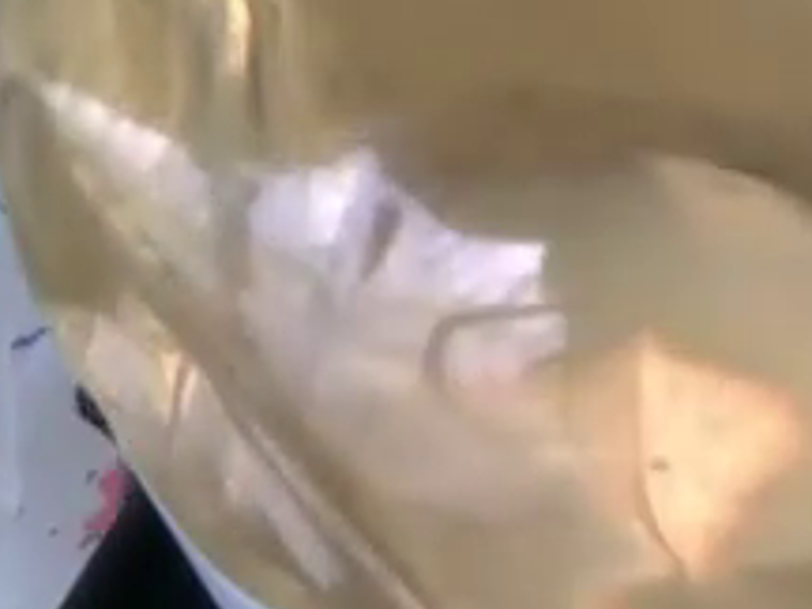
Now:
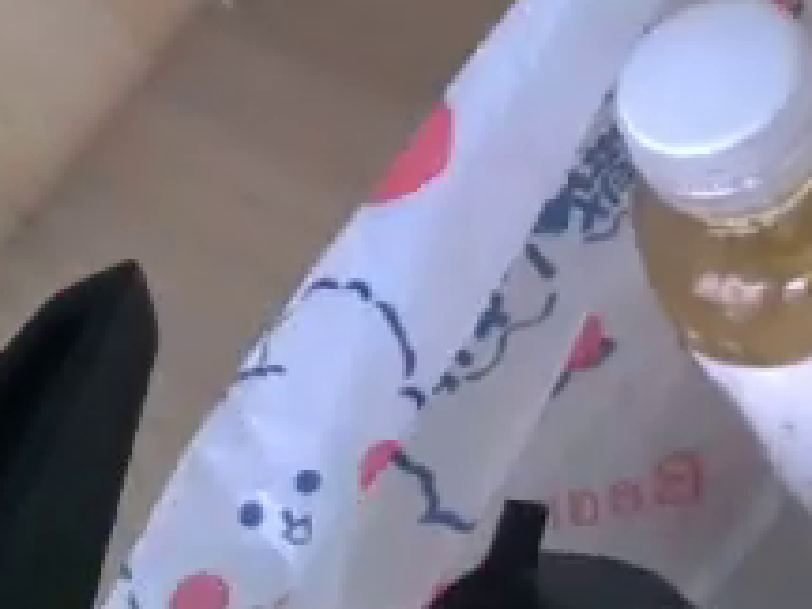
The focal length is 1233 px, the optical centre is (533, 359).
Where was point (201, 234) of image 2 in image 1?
out of view
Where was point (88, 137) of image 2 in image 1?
out of view
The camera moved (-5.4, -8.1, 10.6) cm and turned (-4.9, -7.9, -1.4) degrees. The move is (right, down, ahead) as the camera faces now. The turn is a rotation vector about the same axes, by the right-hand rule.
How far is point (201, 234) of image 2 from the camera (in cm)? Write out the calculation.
In image 1: out of view, so can't triangulate
Depth ≈ 56.5 cm
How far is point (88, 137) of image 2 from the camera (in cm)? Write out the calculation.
In image 1: out of view, so can't triangulate
Depth ≈ 62.6 cm
